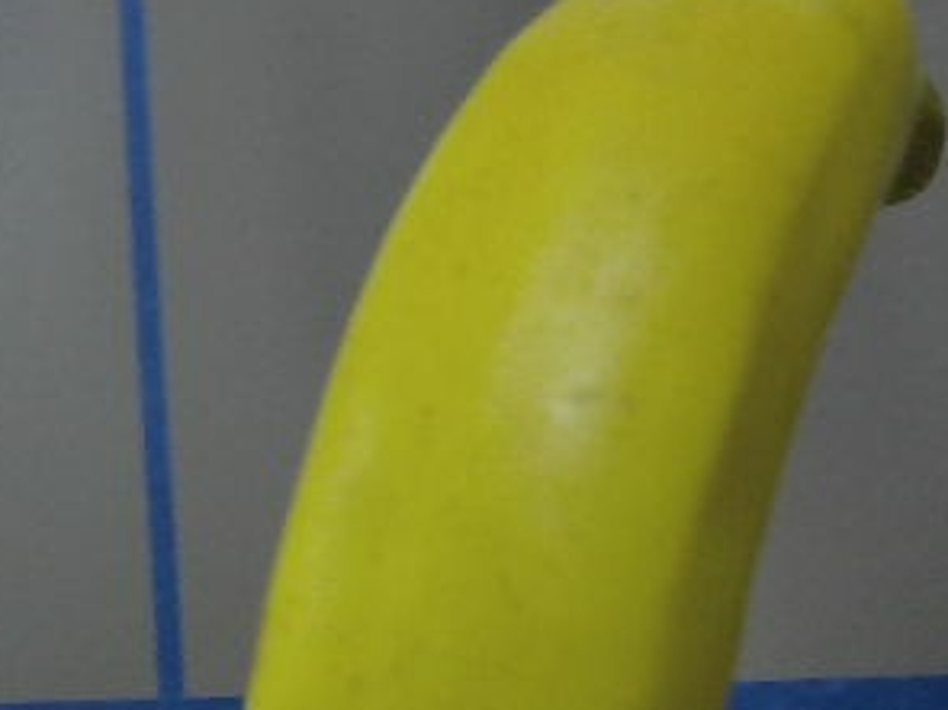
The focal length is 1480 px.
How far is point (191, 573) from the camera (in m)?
0.46
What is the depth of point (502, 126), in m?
0.11
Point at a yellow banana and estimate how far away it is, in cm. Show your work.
Position in the image: (512, 570)
Edges: (286, 527), (733, 658)
Span in pixels = √((733 - 286)² + (658 - 527)²) = 466 px
True span ≈ 3.1 cm
Depth = focal length × true span / span in pixels = 1480 × 3.1 / 466 = 9.8 cm
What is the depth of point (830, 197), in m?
0.10
